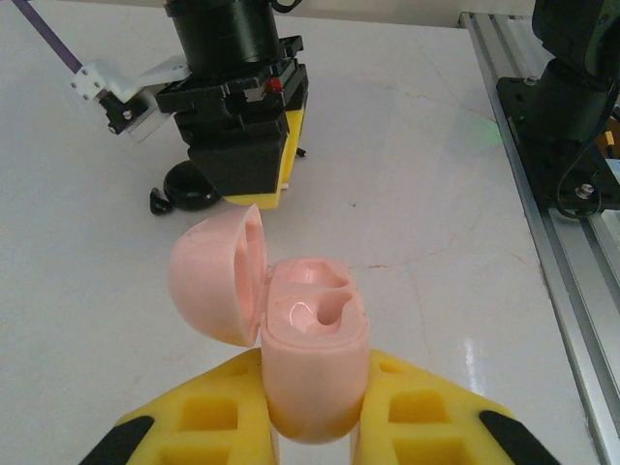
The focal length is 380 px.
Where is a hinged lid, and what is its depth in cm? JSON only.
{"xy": [218, 276], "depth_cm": 7.2}
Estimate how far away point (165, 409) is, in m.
0.065
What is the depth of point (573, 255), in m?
0.282
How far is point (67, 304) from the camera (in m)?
0.249
